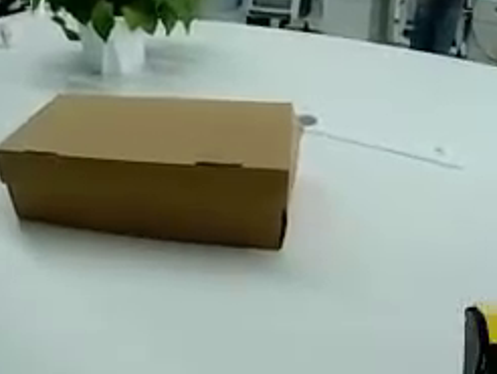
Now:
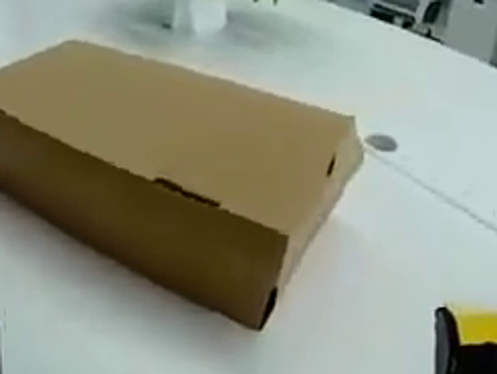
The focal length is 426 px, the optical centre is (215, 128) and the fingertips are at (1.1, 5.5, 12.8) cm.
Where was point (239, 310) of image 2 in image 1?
[263, 238]
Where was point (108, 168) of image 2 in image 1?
[156, 168]
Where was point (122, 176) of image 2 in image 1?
[168, 171]
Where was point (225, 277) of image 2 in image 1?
[250, 217]
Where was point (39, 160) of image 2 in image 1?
[81, 183]
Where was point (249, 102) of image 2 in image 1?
[220, 109]
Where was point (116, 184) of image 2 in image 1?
[155, 180]
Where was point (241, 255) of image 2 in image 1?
[261, 197]
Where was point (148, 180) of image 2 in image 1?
[190, 166]
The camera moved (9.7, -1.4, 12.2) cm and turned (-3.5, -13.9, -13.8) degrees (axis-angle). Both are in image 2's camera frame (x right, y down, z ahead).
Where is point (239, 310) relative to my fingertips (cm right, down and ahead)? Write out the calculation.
In image 1: (263, 238)
Lens distortion: significant, but it mostly cancels in the depth
Corrected for the turn = (263, 238) rotated by (3.5, 13.9, 13.8) degrees = (344, 237)
Shift in x = 344 − 239 = 105 px
Pixels from centre = 344 − 215 = 129 px
Depth = (focal length × move right − pixels from centre × move ahead) ÷ shift = (426 × 9.7 − 129 × 12.2) ÷ 105 = (4132.2 − 1573.8) ÷ 105 = 2558.4 ÷ 105 = 24.4 cm
Right of the camera ≈ 1.5 cm
Down from the camera ≈ 11.2 cm
From the fingertips = (right, down, depth) − fingertips = (1.5, 11.2, 24.4) − (1.1, 5.5, 12.8) = (0.4, 5.7, 11.6) cm
Would closing now pinch that exact spot? no
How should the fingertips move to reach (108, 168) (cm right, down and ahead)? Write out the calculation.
In image 1: (156, 168)
Lens distortion: small
Corrected for the turn = (156, 168) rotated by (3.5, 13.9, 13.8) degrees = (254, 139)
Shift in x = 254 − 108 = 146 px
Pixels from centre = 254 − 215 = 39 px
Depth = (focal length × move right − pixels from centre × move ahead) ÷ shift = (426 × 9.7 − 39 × 12.2) ÷ 146 = (4132.2 − 475.8) ÷ 146 = 3656.4 ÷ 146 = 25.0 cm
Right of the camera ≈ -6.5 cm
Down from the camera ≈ 2.4 cm
From the fingertips = (right, down, depth) − fingertips = (-6.5, 2.4, 25.0) − (1.1, 5.5, 12.8) = (-7.6, -3.1, 12.2) cm
Would closing now pinch that exact spot? no
